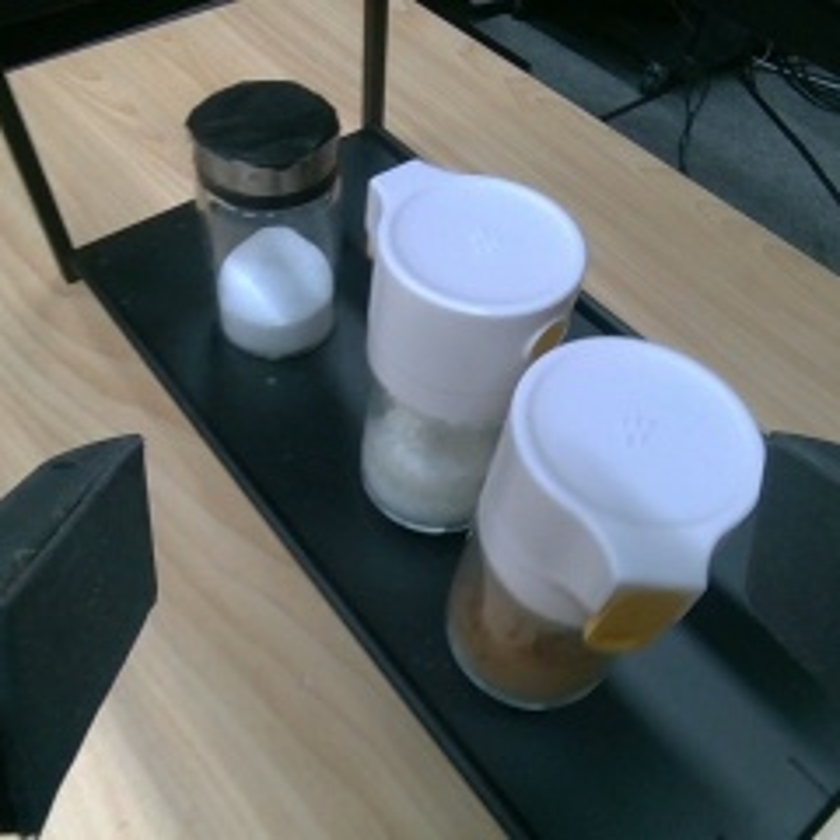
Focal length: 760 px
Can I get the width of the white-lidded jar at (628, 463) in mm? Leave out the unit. 56
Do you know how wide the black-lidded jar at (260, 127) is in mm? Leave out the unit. 52
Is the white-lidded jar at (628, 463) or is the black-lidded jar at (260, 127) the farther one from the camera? black-lidded jar
